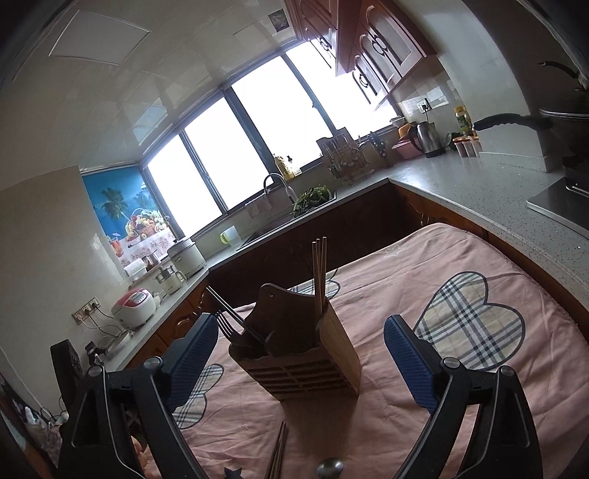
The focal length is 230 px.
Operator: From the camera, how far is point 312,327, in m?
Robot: 0.30
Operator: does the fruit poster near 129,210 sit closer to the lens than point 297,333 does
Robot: No.
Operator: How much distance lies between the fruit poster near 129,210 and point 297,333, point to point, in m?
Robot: 2.38
